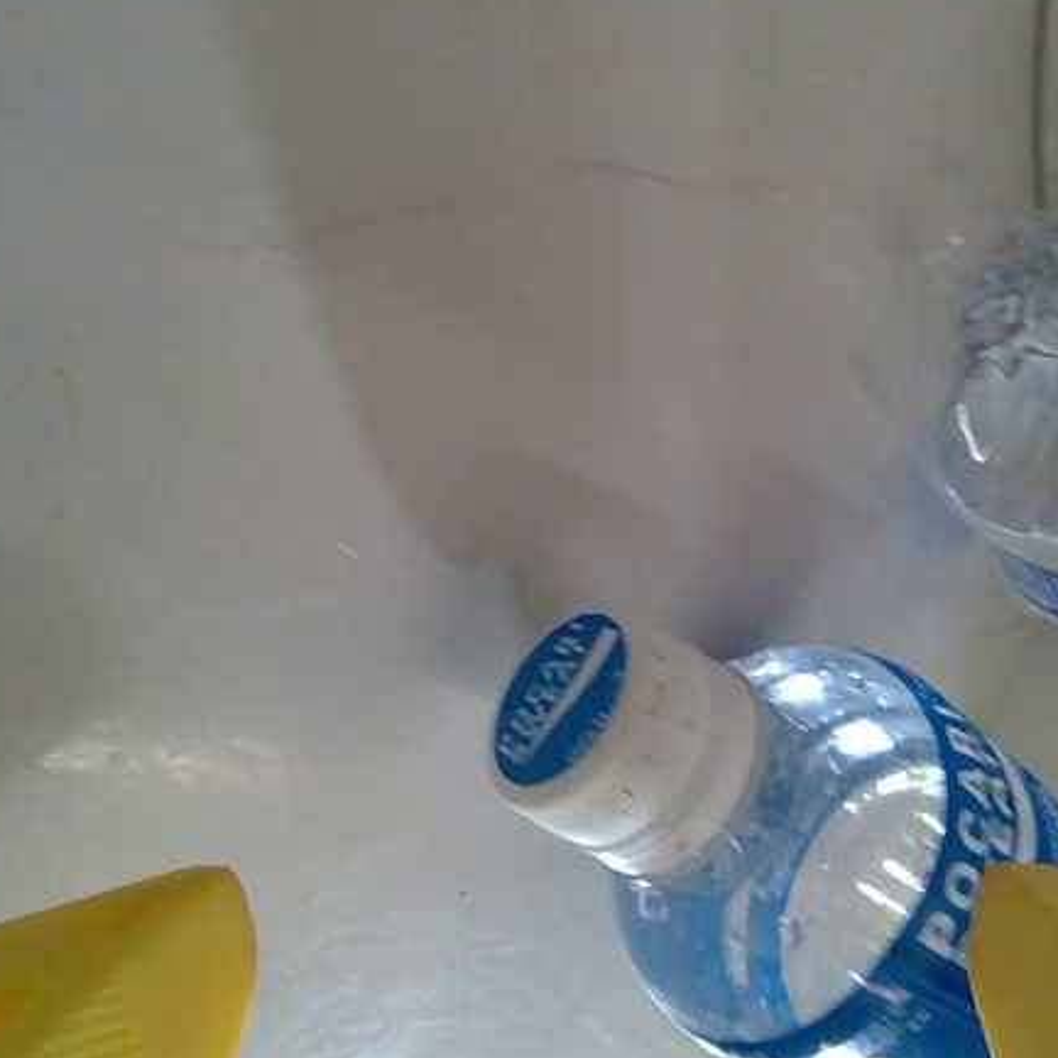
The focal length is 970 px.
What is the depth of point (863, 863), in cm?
12.5
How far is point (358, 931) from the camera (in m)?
0.139
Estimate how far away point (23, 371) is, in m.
0.087
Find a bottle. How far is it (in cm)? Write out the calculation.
Pixel: (797, 816)
Endpoints: (693, 1038), (894, 665)
Span in the image = √((894 - 693)² + (1038 - 665)²) = 424 px
True span ≈ 6.1 cm
Distance from the camera = focal length · true span / span in the image = 970 · 6.1 / 424 = 14.0 cm
